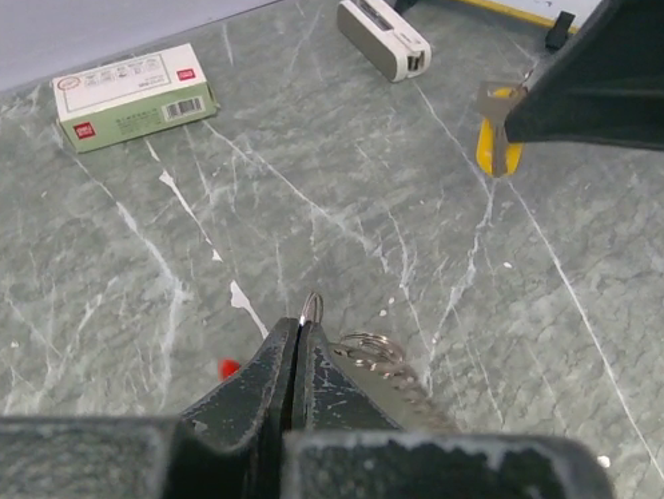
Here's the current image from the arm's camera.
> what depth is the point at column 334, row 440 at
Round it. Tell me briefly.
Looks like 3 cm.
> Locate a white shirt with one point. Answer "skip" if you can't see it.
skip
> Give the pixel coordinates of the yellow key. Answer "skip" if you can't see it.
column 497, row 147
> How far does the point at column 366, row 35 lie from the point of view of this shot? Round it. Tell me briefly.
About 47 cm.
